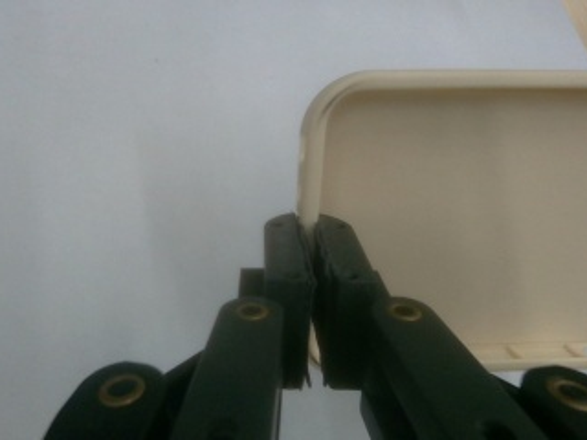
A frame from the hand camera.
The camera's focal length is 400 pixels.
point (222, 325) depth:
6.7 centimeters
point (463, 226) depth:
14.0 centimeters
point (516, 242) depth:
14.4 centimeters
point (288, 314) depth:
7.8 centimeters
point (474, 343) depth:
16.1 centimeters
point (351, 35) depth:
25.7 centimeters
